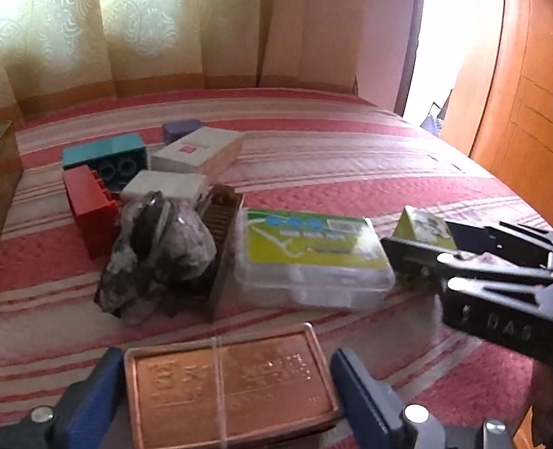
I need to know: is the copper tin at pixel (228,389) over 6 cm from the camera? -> Yes
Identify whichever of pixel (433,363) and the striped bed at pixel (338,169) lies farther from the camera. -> striped bed at pixel (338,169)
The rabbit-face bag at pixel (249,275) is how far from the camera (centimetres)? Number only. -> Rabbit-face bag not found
